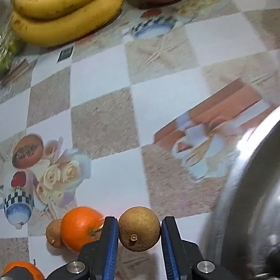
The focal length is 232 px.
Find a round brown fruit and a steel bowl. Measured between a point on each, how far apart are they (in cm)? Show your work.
Round brown fruit: at (139, 228), depth ≈ 12.0 cm
Steel bowl: at (251, 162), depth ≈ 12.6 cm
Difference in the image plane ≈ 7.6 cm
Depth difference = 12.6 − 12.0 = 0.6 cm
Total distance = √(difference in the image plane² + depth difference²) = √(7.6² + 0.6²) = 7.6 cm
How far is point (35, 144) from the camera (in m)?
0.235
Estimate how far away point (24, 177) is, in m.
0.229
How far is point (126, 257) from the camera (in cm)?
17.0
